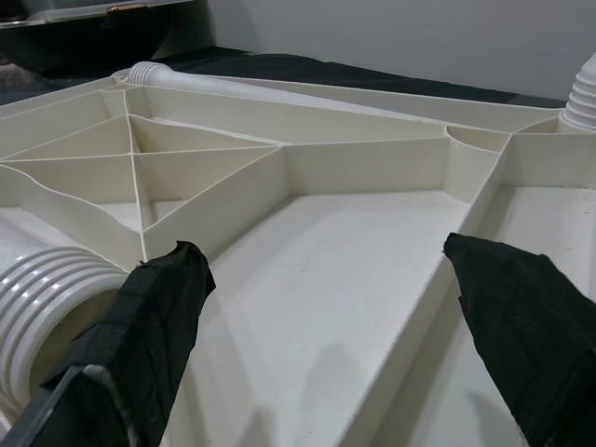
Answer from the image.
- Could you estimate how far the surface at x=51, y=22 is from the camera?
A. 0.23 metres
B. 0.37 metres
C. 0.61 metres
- C.
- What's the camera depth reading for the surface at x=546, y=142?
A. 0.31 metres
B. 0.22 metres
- B.
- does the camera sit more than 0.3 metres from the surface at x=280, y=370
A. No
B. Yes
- A.
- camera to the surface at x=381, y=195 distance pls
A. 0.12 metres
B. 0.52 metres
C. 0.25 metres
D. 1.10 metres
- C.
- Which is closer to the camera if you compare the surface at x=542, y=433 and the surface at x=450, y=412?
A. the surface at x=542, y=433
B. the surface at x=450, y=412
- A.
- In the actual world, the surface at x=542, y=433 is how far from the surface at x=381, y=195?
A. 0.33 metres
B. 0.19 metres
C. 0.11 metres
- B.
